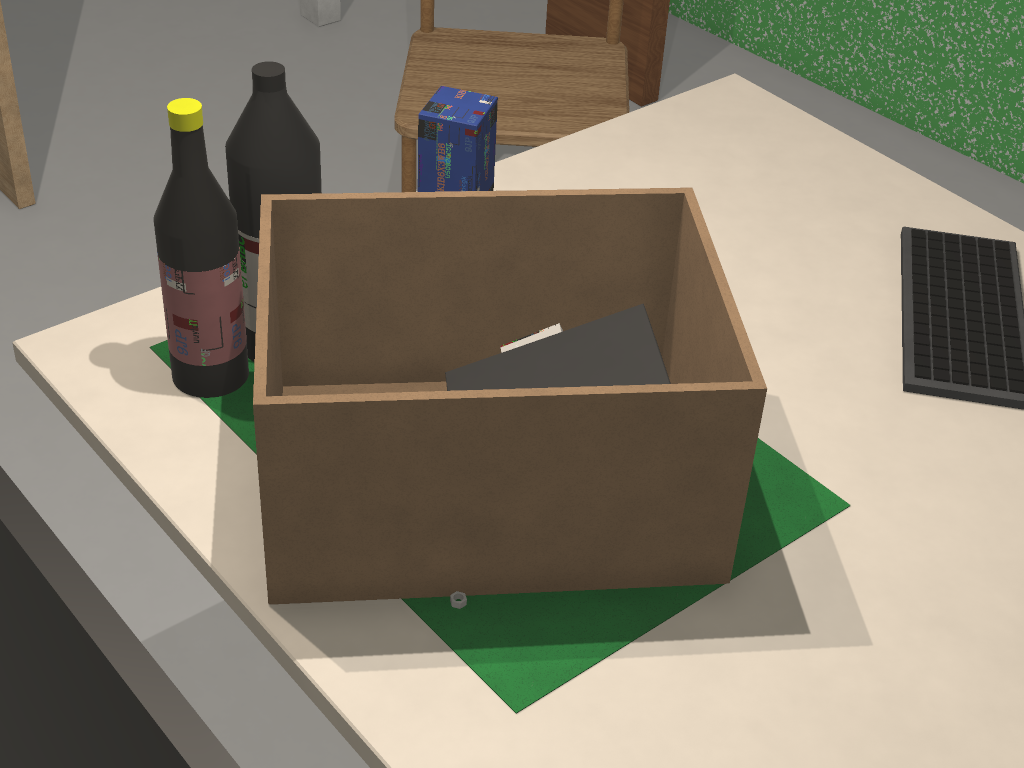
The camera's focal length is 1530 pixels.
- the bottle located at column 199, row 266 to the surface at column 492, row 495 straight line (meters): 0.37
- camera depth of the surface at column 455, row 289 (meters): 1.47
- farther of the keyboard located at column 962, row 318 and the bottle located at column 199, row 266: keyboard
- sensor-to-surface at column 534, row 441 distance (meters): 1.22
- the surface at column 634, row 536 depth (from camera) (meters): 1.29
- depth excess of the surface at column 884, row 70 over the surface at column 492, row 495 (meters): 2.59
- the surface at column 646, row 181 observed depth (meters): 1.87
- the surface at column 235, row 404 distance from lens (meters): 1.50
